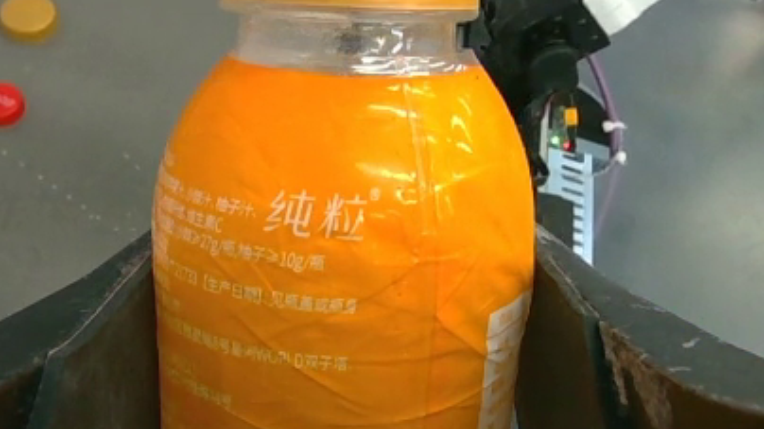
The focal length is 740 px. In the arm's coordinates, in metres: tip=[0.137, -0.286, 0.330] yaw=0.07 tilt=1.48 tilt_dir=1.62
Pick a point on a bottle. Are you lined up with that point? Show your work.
Bottle: at (343, 206)
Spot straight below the gripper: (347, 236)
Error right in the picture: about -0.011 m
Error up in the picture: about -0.022 m (measured in the arm's xy plane; from this camera angle, the point appears above the landing spot)
Picture right, in the arm's axes = (cos(yaw), sin(yaw)) = (cos(0.07), sin(0.07)) = (0.998, 0.070)
Picture up, in the arm's axes = (-sin(yaw), cos(yaw)) = (-0.070, 0.998)
Move = error right * picture right + error up * picture up = -0.011 * (0.998, 0.070) + (-0.022) * (-0.070, 0.998) = (-0.009, -0.023) m
Target = tip + move = (0.137, -0.286) + (-0.009, -0.023) = (0.128, -0.309) m
Distance to move = sqrt((-0.009)^2 + (-0.023)^2) = 0.025 m
Lined up (within 0.02 m)? 0.025 >= 0.02, so no
